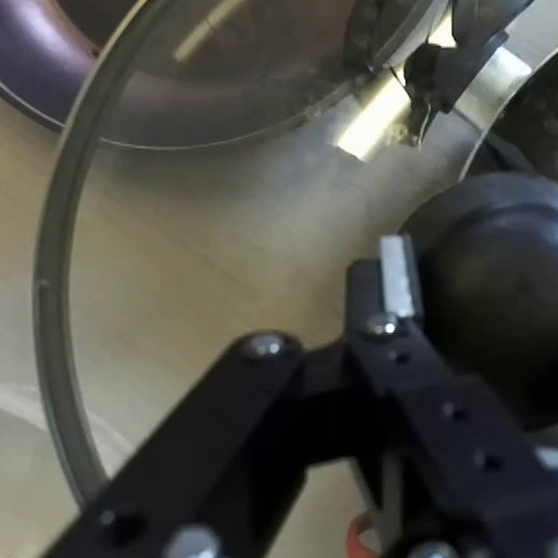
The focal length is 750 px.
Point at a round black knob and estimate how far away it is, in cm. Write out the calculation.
Location: (523, 294)
Edges: (496, 172), (555, 423)
Size in pixels = sqrt((555 - 496)^2 + (423 - 172)^2) = 258 px
True size: about 5.6 cm
Distance = focal length * true size / size in pixels = 750 * 5.6 / 258 = 16.3 cm
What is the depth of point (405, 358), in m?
0.118
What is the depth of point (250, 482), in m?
0.100
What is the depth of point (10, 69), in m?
0.408
